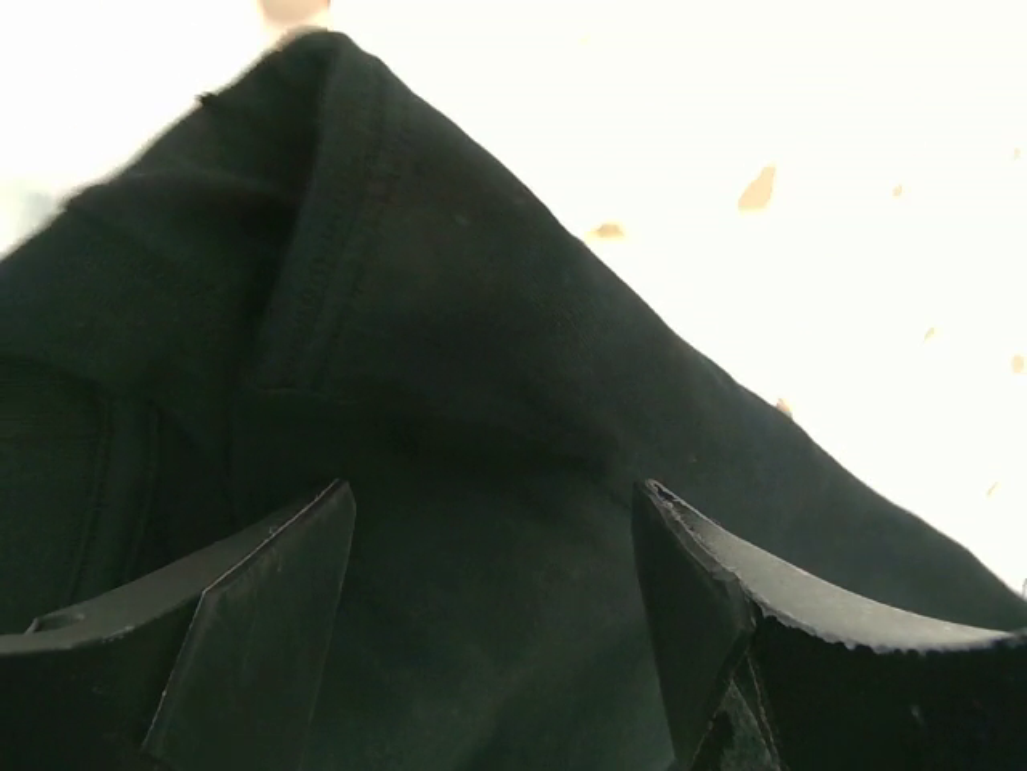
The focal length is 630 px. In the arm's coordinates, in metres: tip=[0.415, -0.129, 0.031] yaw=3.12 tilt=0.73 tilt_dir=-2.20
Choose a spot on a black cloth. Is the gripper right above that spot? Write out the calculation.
Black cloth: at (315, 289)
Spot straight below the gripper: (466, 473)
Offset right in the picture ≈ -0.035 m
Offset up in the picture ≈ 0.048 m
Picture right, in the arm's axes = (cos(yaw), sin(yaw)) = (cos(3.12), sin(3.12)) = (-1.000, 0.022)
Picture up, in the arm's axes = (-sin(yaw), cos(yaw)) = (-0.022, -1.000)
Move = offset right * picture right + offset up * picture up = -0.035 * (-1.000, 0.022) + 0.048 * (-0.022, -1.000) = (0.034, -0.049) m
Goal = tip + move = (0.415, -0.129) + (0.034, -0.049) = (0.449, -0.178) m
Distance to move = sqrt(0.034^2 + (-0.049)^2) = 0.060 m
Lined up (within 0.02 m)? 0.060 >= 0.02, so no
